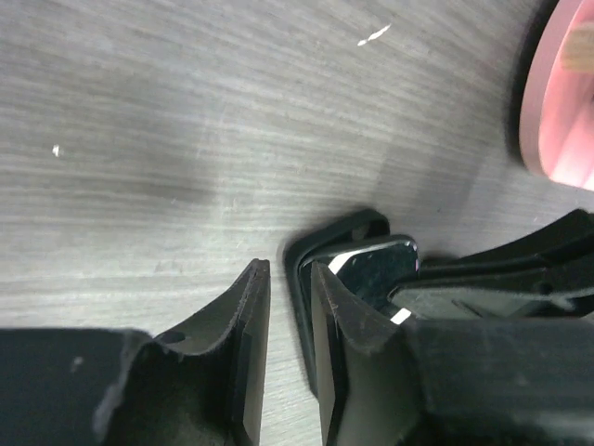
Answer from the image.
1. Is the spot at pixel (311, 75) less than 10 centimeters out from the lens?
No.
2. How far is the spot at pixel (113, 285) from the spot at pixel (423, 431)?
16.6 centimeters.
3. Which of these is closer to the viewer: the spot at pixel (113, 285) or the spot at pixel (423, 431)?
The spot at pixel (423, 431).
4. Give me the depth of the spot at pixel (281, 30).
16.4 centimeters.
5. Do you think the spot at pixel (156, 385) or the spot at pixel (283, 178) is closer to the camera?
The spot at pixel (156, 385).
6. What's the depth to the spot at pixel (201, 56)?
15.0 centimeters.
